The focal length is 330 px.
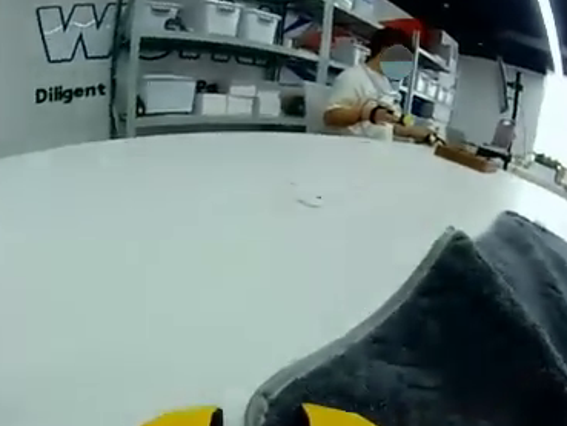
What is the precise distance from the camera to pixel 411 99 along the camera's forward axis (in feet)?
11.79

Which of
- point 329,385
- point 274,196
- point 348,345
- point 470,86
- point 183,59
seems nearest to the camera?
point 329,385

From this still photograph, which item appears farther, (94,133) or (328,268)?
(94,133)

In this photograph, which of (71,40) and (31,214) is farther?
(71,40)

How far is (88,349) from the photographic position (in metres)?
0.14

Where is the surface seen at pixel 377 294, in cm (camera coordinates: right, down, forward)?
(6.8, 5.7, 22.3)

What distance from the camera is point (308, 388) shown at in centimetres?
13.1

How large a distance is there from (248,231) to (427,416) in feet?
0.72

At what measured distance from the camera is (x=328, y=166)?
2.059ft

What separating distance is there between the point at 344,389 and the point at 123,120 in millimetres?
2383

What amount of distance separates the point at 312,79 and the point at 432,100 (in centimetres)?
224.1

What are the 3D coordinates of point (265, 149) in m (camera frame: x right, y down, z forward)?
(-0.039, -0.141, 0.717)

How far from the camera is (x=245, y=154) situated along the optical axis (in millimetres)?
639

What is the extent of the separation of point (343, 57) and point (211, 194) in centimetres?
297.6

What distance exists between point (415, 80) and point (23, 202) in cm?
437.2

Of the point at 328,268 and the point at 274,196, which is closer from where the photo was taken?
the point at 328,268

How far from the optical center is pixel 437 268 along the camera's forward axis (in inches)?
7.19

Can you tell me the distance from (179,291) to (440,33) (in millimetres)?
5695

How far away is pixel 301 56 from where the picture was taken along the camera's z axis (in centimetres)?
243.1

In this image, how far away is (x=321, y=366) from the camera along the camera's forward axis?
0.14m

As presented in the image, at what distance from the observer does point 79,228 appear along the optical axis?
0.866ft

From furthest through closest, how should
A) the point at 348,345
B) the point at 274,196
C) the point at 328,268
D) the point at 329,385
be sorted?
the point at 274,196
the point at 328,268
the point at 348,345
the point at 329,385

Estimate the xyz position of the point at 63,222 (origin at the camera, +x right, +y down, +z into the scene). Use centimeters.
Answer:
(-21.9, 0.2, 27.4)
